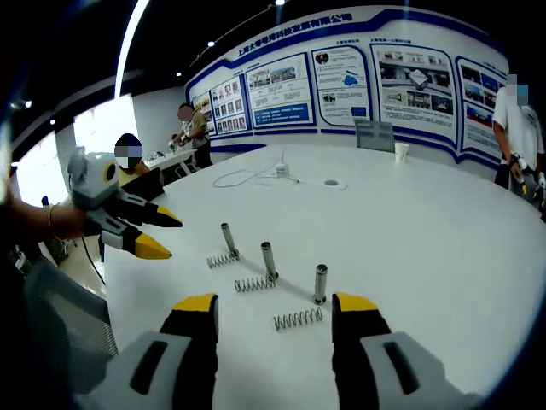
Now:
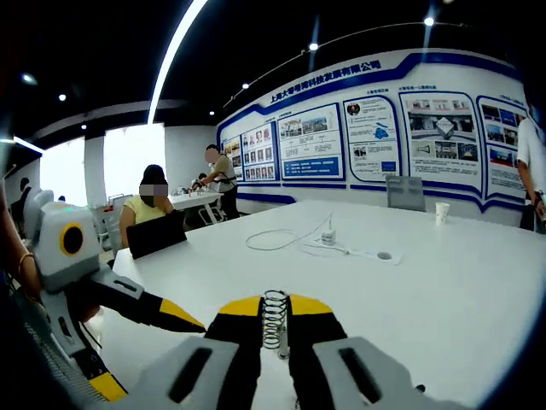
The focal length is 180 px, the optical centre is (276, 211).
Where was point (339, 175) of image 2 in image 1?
[310, 120]
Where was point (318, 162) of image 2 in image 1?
[288, 109]
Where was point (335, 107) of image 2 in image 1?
[303, 56]
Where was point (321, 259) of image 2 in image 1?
[273, 187]
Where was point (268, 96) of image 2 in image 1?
[235, 50]
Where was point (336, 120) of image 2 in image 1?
[304, 69]
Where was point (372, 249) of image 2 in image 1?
[321, 178]
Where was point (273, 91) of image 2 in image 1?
[240, 45]
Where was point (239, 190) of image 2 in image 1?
[212, 143]
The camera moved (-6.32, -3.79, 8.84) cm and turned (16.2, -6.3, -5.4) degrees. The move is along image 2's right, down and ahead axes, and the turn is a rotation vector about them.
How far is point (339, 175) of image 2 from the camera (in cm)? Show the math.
Match in image 1: (310, 120)
Lens distortion: too large to triangulate
Depth by eye ≈ 226.6 cm
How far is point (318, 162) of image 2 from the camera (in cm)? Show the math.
Match in image 1: (288, 109)
Lens distortion: too large to triangulate
Depth by eye ≈ 246.5 cm
